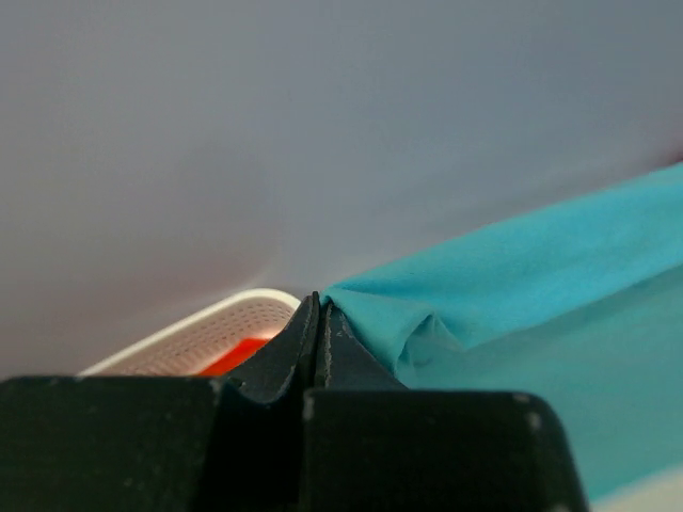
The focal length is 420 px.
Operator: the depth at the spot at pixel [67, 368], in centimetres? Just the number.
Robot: 49.2
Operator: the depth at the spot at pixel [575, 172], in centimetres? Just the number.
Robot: 46.2
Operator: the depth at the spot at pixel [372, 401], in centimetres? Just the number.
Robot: 3.3
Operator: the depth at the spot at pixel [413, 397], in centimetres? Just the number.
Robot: 3.3
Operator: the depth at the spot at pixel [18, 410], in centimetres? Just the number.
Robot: 3.2
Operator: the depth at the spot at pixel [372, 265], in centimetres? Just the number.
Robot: 50.8
